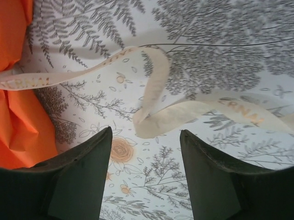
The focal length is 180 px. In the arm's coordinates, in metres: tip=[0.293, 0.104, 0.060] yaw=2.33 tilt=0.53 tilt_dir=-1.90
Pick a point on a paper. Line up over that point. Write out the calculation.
Paper: at (13, 119)
Spot straight below the gripper: (158, 109)
Gap right in the image ≈ -0.139 m
Gap up in the image ≈ -0.005 m
Image right, in the arm's axes = (cos(yaw), sin(yaw)) = (cos(2.33), sin(2.33)) = (-0.688, 0.725)
Image up, in the arm's axes = (-sin(yaw), cos(yaw)) = (-0.725, -0.688)
Move = gap right × image right + gap up × image up = -0.139 × (-0.688, 0.725) + (-0.005) × (-0.725, -0.688) = (0.099, -0.097) m
Target = tip + move = (0.293, 0.104) + (0.099, -0.097) = (0.392, 0.007) m
Length of the move = √(0.099² + (-0.097)²) = 0.139 m
Already lined up (within 0.02 m)? 0.139 ≥ 0.02, so no
